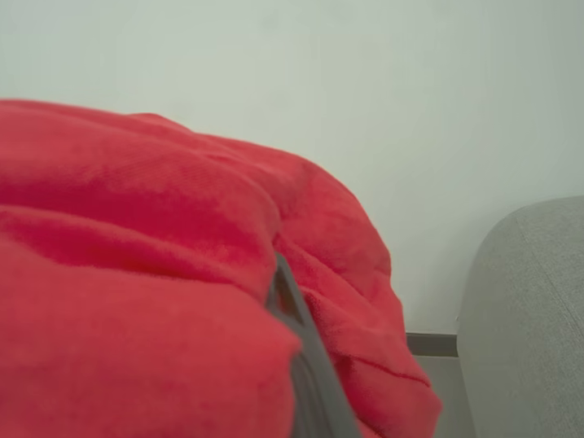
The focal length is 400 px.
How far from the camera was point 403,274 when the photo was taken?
25.65 inches

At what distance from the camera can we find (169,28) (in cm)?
56.0

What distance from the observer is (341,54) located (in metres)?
0.532

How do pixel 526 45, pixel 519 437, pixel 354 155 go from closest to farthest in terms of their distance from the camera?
1. pixel 519 437
2. pixel 526 45
3. pixel 354 155

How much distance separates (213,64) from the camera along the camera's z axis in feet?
1.867

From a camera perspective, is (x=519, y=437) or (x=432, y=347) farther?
(x=432, y=347)

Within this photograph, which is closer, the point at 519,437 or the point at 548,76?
the point at 519,437

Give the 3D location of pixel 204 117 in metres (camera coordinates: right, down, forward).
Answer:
(-0.133, -0.153, 0.606)

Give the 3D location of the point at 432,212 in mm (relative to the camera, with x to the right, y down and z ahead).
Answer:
(207, -9, 600)

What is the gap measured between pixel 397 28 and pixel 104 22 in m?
0.404

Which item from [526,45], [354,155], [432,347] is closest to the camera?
[526,45]

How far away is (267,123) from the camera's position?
59.2 centimetres

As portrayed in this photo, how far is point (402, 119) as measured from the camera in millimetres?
552

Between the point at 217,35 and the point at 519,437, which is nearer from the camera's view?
the point at 519,437

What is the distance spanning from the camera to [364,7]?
0.504 metres

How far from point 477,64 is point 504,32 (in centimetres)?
4.1

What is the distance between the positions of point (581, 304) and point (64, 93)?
2.393 feet

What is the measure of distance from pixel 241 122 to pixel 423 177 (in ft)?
0.906

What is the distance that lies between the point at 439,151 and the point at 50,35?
0.596 m

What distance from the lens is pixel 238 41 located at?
550 millimetres

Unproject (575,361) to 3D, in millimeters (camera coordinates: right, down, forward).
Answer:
(210, 106, 291)

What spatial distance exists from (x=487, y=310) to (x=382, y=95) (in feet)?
0.985

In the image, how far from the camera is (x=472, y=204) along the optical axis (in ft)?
1.912
